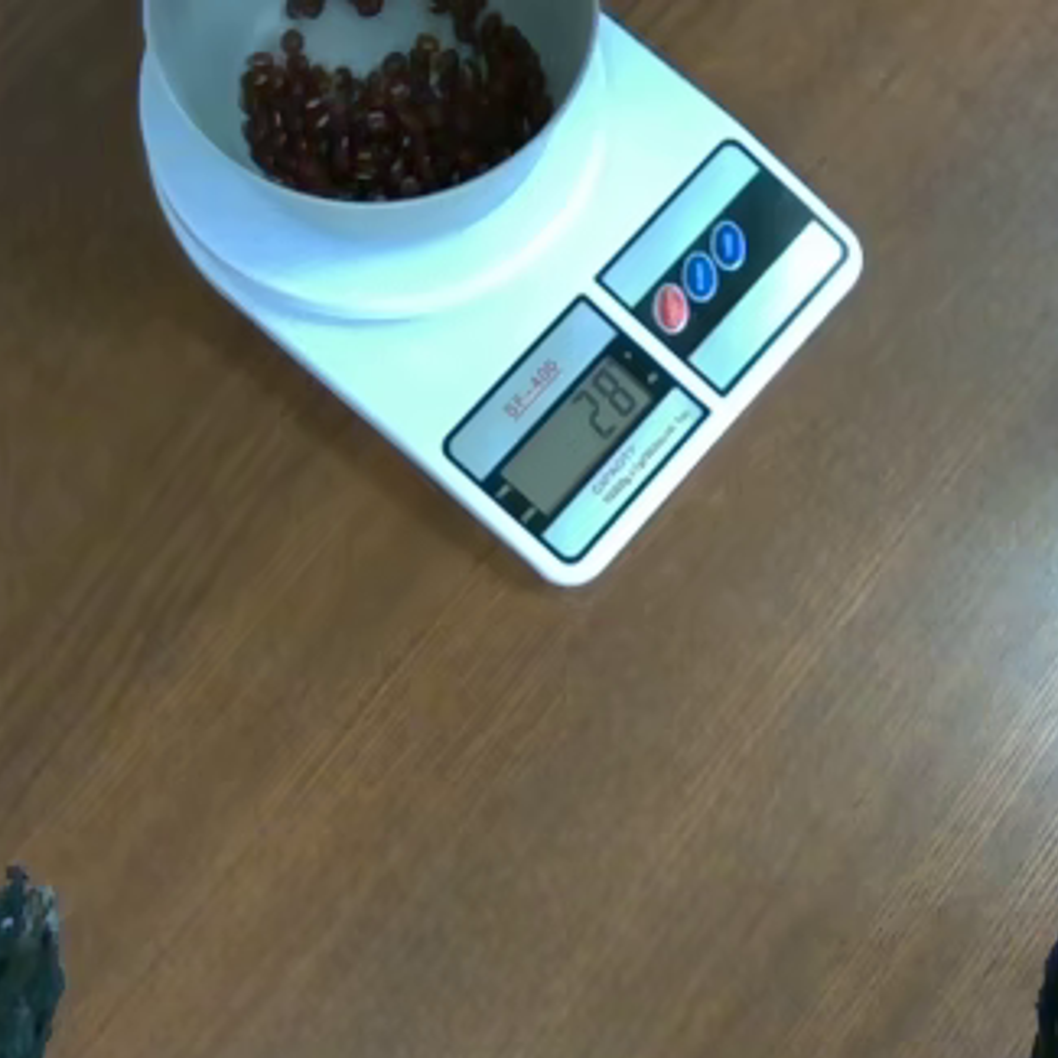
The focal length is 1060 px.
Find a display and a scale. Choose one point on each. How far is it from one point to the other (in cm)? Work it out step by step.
Display: pixel (607, 405), depth ≈ 33.2 cm
Scale: pixel (555, 343), depth ≈ 33.1 cm
Difference across the image ≈ 2.5 cm
Depth difference = 33.2 - 33.1 = 0.1 cm
Distance = √(difference across the image² + depth difference²) = √(2.5² + 0.1²) = 2.5 cm
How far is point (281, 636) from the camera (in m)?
0.335
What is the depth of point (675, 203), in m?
0.340
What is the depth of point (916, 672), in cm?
34.2
